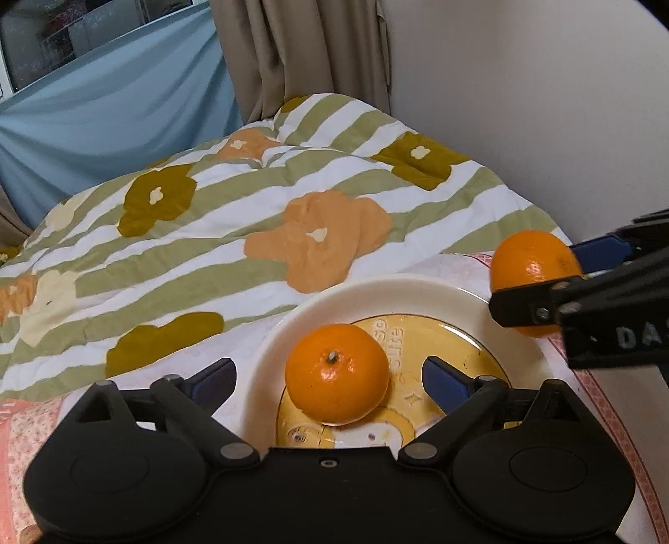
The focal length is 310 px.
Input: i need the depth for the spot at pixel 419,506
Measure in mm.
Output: 45 mm
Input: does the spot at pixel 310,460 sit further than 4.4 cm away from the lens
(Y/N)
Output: Y
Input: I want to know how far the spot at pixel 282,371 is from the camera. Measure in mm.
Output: 202 mm
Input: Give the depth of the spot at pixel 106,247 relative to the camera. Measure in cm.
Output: 64.2 cm
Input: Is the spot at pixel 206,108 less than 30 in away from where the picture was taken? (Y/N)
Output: N
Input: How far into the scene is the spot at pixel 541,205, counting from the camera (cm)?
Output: 72.6 cm
